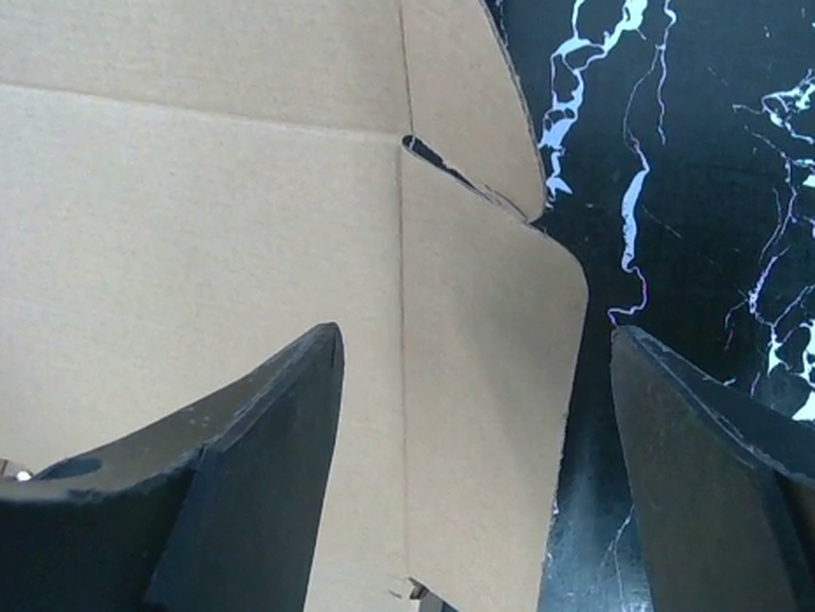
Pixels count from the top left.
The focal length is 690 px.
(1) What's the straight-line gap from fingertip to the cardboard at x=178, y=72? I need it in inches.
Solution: About 4.1 inches from the cardboard at x=178, y=72.
